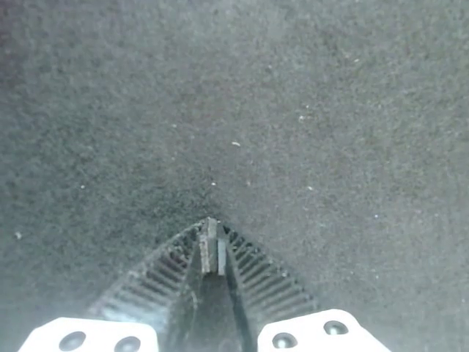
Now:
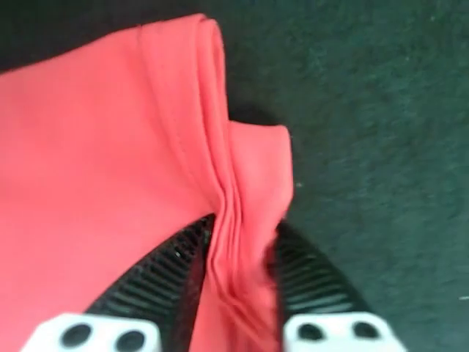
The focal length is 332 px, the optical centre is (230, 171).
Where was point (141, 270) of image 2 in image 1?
on the gripper
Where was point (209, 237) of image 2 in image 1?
moved
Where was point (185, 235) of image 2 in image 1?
on the gripper
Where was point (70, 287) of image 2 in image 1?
out of view
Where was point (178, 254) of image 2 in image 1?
on the gripper
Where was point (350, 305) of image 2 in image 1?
on the gripper
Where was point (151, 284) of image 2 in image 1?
on the gripper
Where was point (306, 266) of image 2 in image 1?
on the gripper
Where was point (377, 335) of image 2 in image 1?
on the gripper
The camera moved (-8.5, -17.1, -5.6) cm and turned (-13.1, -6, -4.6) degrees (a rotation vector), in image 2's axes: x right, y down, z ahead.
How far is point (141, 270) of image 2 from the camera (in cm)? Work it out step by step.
Match in image 1: it moves with the camera, so can't triangulate
Estimated depth ≈ 9.6 cm
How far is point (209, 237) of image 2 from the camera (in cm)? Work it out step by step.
Match in image 1: it moved, so can't triangulate
Estimated depth ≈ 12.2 cm
